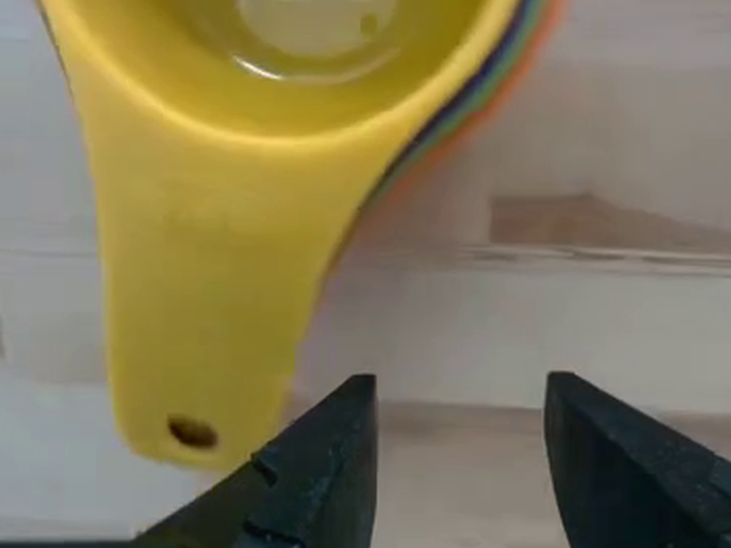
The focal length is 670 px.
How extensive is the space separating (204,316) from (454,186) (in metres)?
0.078

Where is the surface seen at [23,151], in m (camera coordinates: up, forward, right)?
(0.030, 0.170, -0.084)

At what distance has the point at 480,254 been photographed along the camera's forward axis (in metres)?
0.169

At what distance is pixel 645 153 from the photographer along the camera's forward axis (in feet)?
0.523

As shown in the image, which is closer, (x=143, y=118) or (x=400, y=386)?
(x=143, y=118)

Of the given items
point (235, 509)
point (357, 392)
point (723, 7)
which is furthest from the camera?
point (723, 7)

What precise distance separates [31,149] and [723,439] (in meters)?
0.197

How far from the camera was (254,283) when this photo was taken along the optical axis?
10.5 cm

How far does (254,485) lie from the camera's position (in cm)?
6.9

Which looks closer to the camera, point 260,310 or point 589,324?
point 260,310

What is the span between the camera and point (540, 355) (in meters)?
0.175

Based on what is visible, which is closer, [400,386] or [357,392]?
[357,392]

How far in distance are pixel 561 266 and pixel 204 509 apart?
12.5 centimetres

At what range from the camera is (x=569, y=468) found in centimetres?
9.1

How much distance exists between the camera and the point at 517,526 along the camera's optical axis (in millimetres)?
189

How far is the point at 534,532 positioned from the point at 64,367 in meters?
0.139

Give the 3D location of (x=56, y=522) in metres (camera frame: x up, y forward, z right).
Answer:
(-0.073, 0.198, -0.090)

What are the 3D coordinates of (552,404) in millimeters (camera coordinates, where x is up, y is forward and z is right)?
(-20, 99, 28)

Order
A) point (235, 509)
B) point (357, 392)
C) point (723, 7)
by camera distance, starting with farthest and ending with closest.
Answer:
point (723, 7) > point (357, 392) > point (235, 509)

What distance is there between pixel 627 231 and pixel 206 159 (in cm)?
11.0

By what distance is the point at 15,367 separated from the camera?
0.609 feet

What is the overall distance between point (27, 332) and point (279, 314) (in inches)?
4.22

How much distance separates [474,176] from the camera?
0.163 metres
